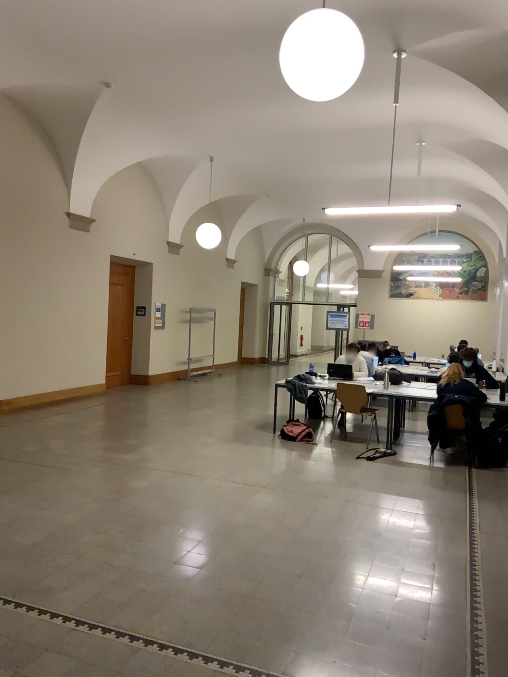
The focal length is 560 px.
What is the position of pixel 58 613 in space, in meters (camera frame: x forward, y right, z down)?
(2.99, -1.03, 1.50)

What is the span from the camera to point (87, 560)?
362 cm

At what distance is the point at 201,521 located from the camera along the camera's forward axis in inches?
173

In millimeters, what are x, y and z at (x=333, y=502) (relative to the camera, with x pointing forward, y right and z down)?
(4926, 704, 1502)

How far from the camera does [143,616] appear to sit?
301 centimetres

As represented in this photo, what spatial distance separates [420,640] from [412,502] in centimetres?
212

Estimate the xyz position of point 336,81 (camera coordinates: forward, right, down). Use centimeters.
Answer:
(322, 48, -143)

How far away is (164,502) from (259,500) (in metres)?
0.83

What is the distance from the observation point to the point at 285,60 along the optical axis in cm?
315

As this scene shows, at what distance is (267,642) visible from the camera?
111 inches

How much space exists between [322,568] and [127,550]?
1.32 m

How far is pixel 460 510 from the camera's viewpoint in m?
4.84

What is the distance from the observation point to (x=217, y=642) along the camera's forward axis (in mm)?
2803

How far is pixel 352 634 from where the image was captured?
294 cm

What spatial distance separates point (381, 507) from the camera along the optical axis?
4840 millimetres
